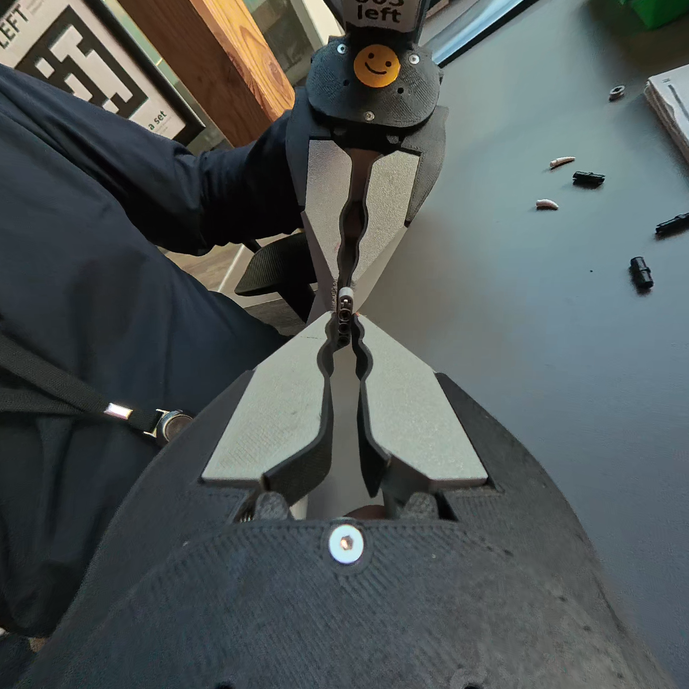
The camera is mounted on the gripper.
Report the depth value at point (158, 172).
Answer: Point (158, 172) sits 329 mm from the camera.
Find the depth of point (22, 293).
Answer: The camera is separated from point (22, 293) by 202 mm.
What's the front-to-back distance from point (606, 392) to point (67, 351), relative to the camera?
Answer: Relative to the camera, point (67, 351) is deeper than point (606, 392) by 90 mm.
